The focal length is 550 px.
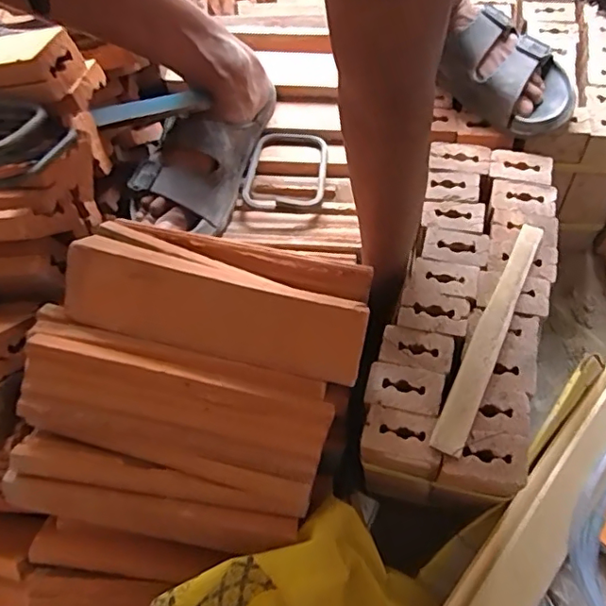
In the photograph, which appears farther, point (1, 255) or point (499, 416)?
point (1, 255)

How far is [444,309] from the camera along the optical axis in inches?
19.36

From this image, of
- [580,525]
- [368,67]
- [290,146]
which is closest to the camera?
[368,67]

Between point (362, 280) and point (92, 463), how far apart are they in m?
0.263

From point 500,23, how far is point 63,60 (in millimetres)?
439

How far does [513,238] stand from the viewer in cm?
50.9

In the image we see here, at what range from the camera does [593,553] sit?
20.23 inches

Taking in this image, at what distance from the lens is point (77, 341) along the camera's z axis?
0.439 meters

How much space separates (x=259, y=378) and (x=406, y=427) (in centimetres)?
12.6

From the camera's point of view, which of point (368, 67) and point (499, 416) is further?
point (499, 416)

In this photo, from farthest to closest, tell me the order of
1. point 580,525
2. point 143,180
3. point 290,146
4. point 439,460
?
point 290,146 → point 143,180 → point 580,525 → point 439,460

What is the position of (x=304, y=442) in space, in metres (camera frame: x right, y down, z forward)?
(0.004, 0.111, 0.440)

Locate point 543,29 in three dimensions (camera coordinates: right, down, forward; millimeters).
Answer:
(300, -339, 643)

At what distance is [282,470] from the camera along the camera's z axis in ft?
1.459

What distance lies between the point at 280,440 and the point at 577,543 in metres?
0.323

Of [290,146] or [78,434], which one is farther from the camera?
[290,146]

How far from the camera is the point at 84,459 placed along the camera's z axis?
0.460m

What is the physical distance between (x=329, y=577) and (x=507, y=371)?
0.807ft

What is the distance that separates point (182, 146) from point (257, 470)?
0.336 meters

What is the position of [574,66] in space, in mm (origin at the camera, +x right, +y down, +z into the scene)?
(323, -280, 610)

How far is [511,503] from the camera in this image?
0.484 metres

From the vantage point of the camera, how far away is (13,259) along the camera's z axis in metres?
0.485

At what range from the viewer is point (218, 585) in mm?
434
